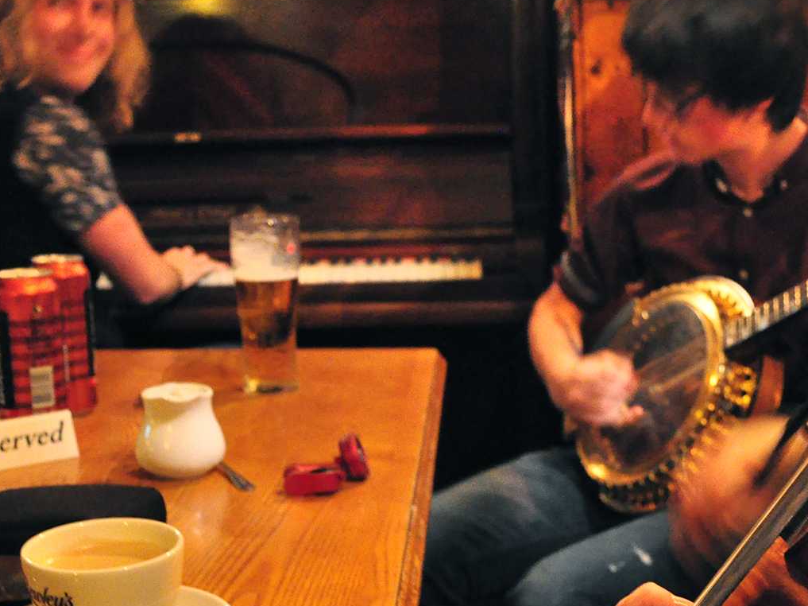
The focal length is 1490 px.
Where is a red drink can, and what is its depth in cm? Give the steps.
Location: (74, 325)
Edges: (63, 254), (88, 413)
Size in pixels = sqrt((88 - 63)^2 + (413 - 254)^2) = 161 px
Physical size ≈ 14.3 cm
Distance from the camera = focal length * physical size / size in pixels = 1490 * 14.3 / 161 = 132.3 cm
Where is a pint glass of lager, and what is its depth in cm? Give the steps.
Location: (266, 295)
Edges: (261, 211), (269, 390)
Size in pixels = sqrt((269 - 261)^2 + (390 - 211)^2) = 179 px
Physical size ≈ 16.8 cm
Distance from the camera = focal length * physical size / size in pixels = 1490 * 16.8 / 179 = 139.8 cm
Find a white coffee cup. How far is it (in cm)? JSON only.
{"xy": [104, 588], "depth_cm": 75.0}
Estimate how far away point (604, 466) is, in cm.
158.2
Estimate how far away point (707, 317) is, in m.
1.506
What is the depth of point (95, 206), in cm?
168.4
